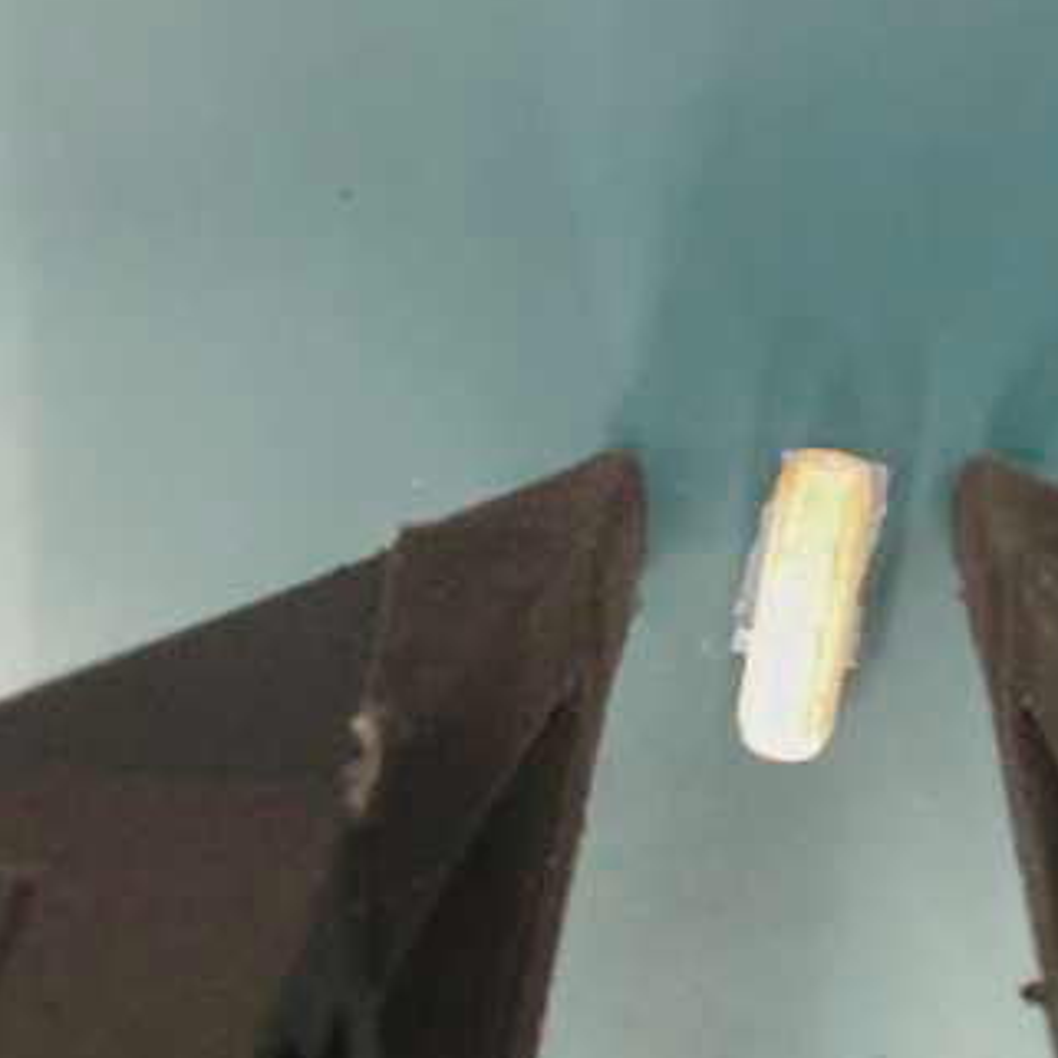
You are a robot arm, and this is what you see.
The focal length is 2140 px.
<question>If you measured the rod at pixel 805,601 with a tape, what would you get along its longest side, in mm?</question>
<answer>I'd guess 25 millimetres.</answer>
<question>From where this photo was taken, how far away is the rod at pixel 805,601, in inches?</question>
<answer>6 inches.</answer>
